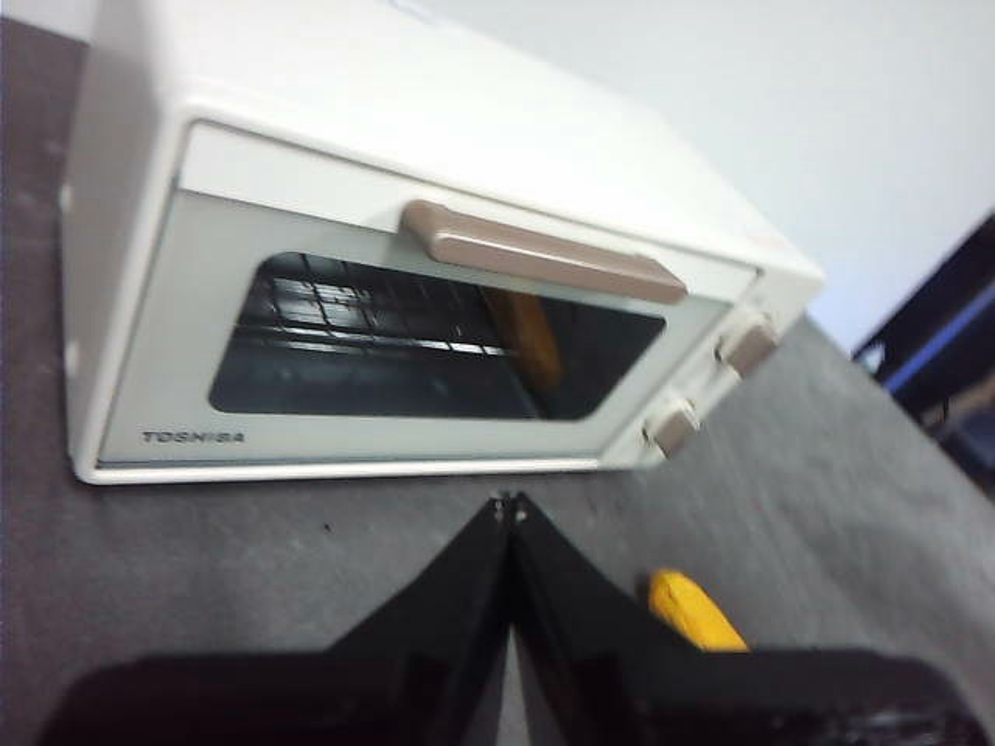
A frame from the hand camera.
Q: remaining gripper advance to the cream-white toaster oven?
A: about 156 millimetres
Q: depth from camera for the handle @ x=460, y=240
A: about 243 millimetres
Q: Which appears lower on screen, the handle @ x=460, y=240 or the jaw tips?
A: the jaw tips
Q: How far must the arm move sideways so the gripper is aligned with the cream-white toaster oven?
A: 52 millimetres left
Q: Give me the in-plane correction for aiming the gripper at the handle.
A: 18 millimetres left, 29 millimetres up
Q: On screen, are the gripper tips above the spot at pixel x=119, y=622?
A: yes
